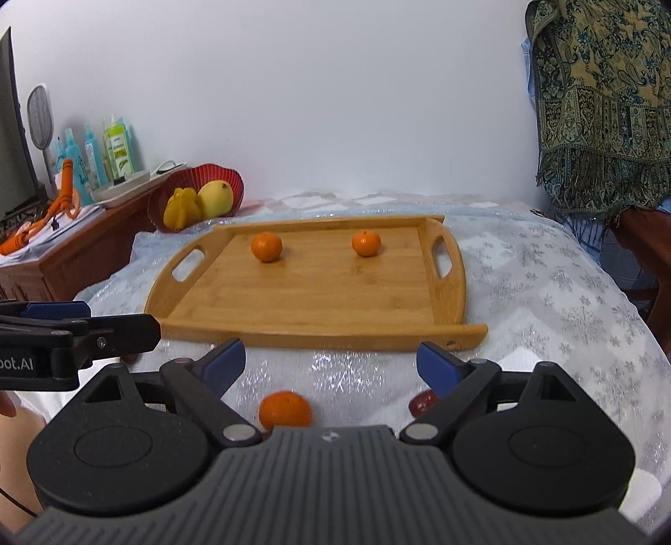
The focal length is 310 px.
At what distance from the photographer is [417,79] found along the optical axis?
598mm

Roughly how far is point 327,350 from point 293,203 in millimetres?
478

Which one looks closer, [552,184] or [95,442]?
[95,442]

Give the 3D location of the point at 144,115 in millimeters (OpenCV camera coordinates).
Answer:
(-573, -467, 743)

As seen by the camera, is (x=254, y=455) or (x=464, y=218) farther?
(x=464, y=218)

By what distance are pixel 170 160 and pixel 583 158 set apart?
1.064 metres

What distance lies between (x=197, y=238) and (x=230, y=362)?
38.3 cm

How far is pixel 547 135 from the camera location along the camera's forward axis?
1.767 feet

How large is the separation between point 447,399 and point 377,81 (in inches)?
28.37

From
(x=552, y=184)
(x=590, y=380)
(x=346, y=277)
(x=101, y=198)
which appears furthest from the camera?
(x=101, y=198)

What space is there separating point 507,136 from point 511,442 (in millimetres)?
769

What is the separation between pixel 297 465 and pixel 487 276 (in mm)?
357

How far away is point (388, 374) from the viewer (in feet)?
0.813

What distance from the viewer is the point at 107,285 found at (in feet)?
1.481

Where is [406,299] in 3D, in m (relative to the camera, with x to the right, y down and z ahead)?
(0.076, 0.032, 0.317)

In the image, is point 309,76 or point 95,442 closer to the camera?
point 95,442

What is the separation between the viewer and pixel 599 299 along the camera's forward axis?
0.286m

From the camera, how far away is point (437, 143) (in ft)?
2.189

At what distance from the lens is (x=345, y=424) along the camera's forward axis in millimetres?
219

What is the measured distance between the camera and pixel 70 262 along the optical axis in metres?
0.421

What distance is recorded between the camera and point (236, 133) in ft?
2.431

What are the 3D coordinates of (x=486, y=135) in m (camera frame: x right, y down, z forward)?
(0.365, -0.314, 0.629)

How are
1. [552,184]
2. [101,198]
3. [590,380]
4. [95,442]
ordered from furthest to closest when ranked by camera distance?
[101,198], [552,184], [590,380], [95,442]
